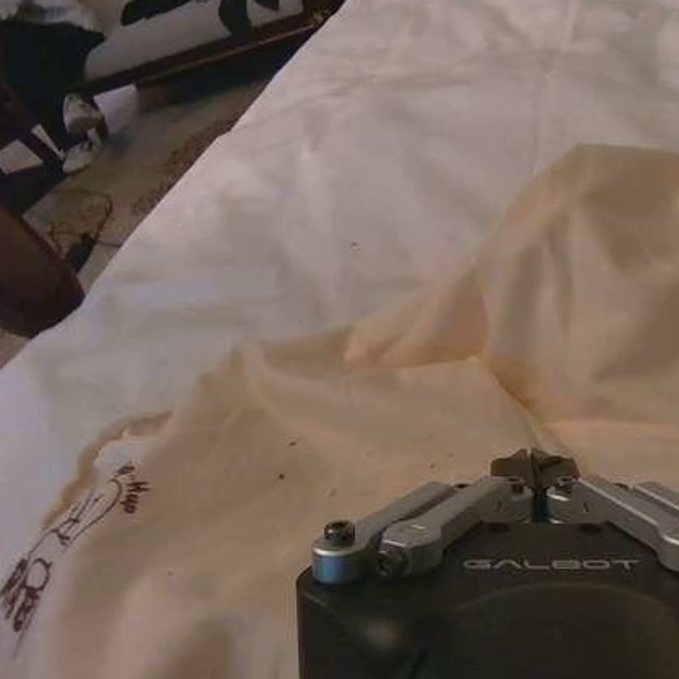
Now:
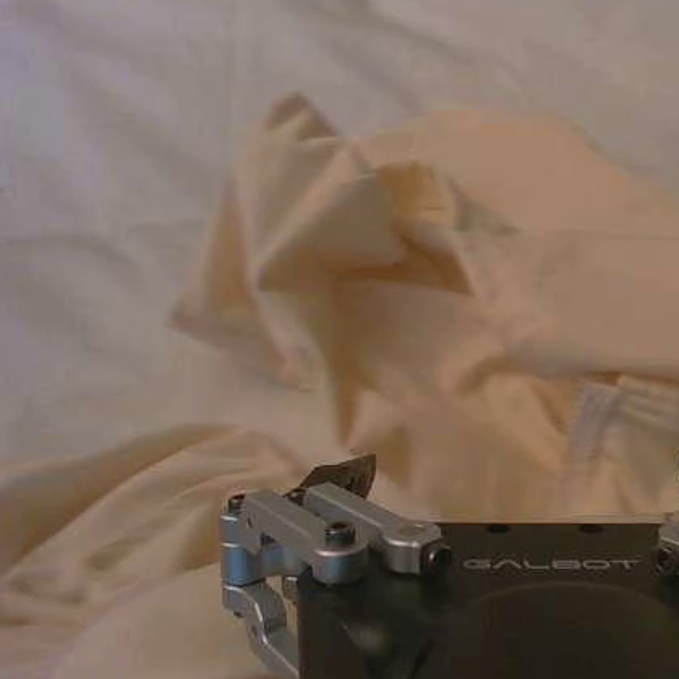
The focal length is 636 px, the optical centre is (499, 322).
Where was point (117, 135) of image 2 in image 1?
[442, 199]
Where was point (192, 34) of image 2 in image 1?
[504, 116]
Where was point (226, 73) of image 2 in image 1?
[531, 145]
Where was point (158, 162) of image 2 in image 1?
[472, 220]
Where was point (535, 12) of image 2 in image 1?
out of view
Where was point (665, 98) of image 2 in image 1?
out of view
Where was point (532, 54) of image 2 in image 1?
out of view
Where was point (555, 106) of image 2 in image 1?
out of view
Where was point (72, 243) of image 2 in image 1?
[403, 284]
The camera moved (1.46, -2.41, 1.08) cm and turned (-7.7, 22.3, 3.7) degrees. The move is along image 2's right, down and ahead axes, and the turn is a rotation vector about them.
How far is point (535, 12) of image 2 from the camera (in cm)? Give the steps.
Same point in image 1: out of view, so can't triangulate
Depth by eye ≈ 42.6 cm
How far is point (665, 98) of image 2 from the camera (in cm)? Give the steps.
Same point in image 1: out of view, so can't triangulate
Depth by eye ≈ 37.3 cm
